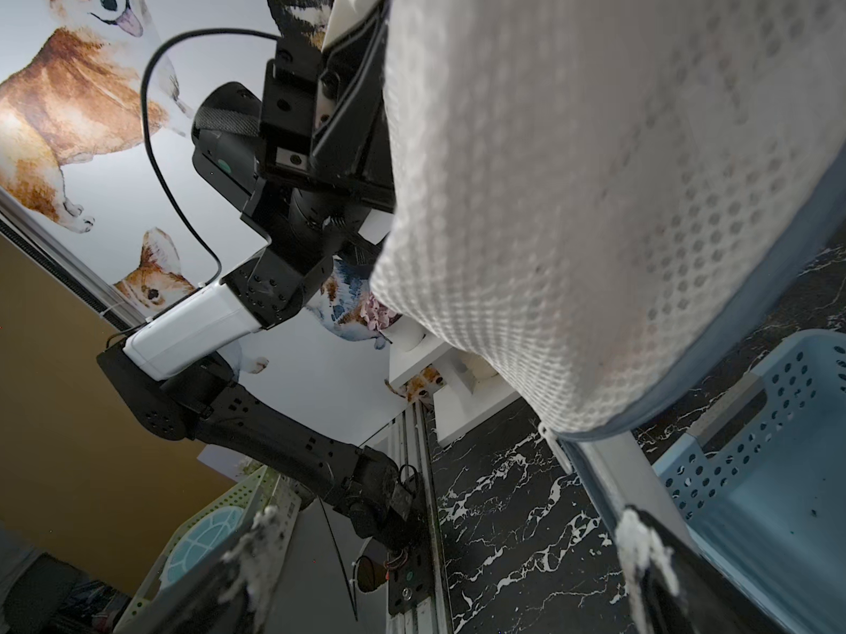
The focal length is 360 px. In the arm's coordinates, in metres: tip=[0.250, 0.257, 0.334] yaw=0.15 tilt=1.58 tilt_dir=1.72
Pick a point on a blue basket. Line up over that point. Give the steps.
Blue basket: at (831, 503)
Where the gripper would land: below the picture
Gap right in the picture ~ 0.172 m
Gap up in the picture ~ 0.147 m
Picture right, in the arm's axes = (cos(yaw), sin(yaw)) = (cos(0.15), sin(0.15)) = (0.989, 0.149)
Picture up, in the arm's axes = (-sin(yaw), cos(yaw)) = (-0.149, 0.989)
Move = gap right * picture right + gap up * picture up = 0.172 * (0.989, 0.149) + 0.147 * (-0.149, 0.989) = (0.148, 0.171) m
Target = tip + move = (0.250, 0.257) + (0.148, 0.171) = (0.398, 0.428) m
Length of the move = sqrt(0.148**2 + 0.171**2) = 0.226 m
Lined up before the move (within 0.02 m)? 0.226 >= 0.02, so no
